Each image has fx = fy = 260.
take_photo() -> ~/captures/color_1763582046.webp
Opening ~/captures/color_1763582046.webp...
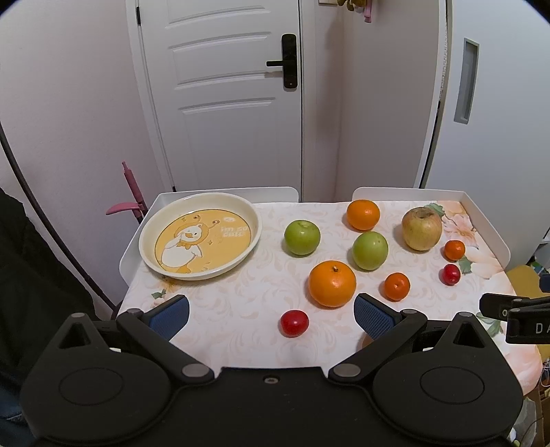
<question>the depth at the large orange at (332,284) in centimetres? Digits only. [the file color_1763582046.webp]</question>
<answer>29.0</answer>
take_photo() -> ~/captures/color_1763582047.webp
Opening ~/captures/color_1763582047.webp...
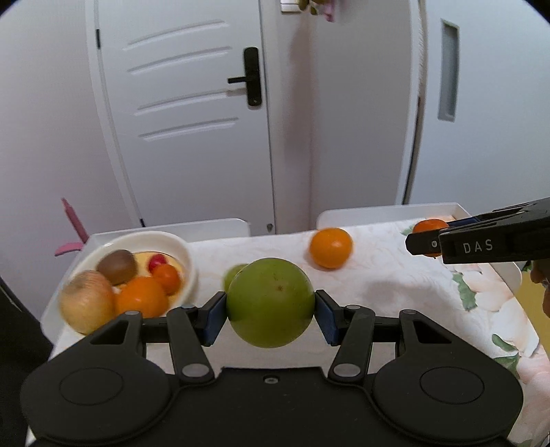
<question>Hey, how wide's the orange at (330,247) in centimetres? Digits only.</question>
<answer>5.4</answer>
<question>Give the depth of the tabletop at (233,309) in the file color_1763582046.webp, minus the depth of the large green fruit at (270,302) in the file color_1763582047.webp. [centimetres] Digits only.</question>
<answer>19.7</answer>
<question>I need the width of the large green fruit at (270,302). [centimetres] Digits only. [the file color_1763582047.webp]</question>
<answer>4.7</answer>
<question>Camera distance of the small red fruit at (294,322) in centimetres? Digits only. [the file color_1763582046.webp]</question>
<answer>27.6</answer>
